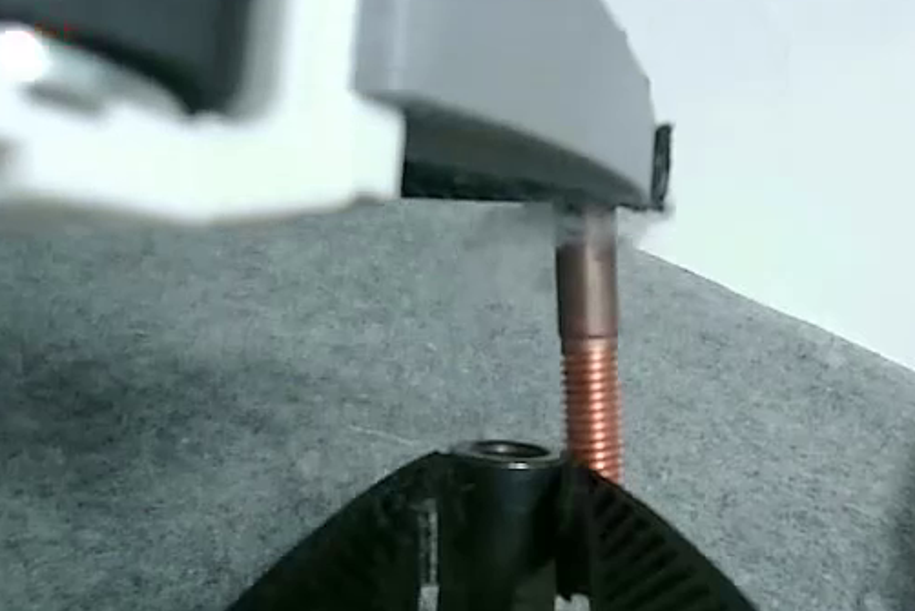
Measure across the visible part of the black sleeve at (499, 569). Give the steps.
Real size ~ 1.7 cm
Endpoints: (436, 569), (558, 569)
Size in the image = 558 - 436 = 122 px
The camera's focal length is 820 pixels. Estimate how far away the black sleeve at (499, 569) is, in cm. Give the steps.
Distance = focal length * real size / size in the image = 820 * 1.7 / 122 = 11.4 cm
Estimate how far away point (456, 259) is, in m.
0.433
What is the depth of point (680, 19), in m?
0.439
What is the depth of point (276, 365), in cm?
32.8
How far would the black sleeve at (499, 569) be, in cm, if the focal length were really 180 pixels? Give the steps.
Distance = focal length * real size / size in the image = 180 * 1.7 / 122 = 2.5 cm
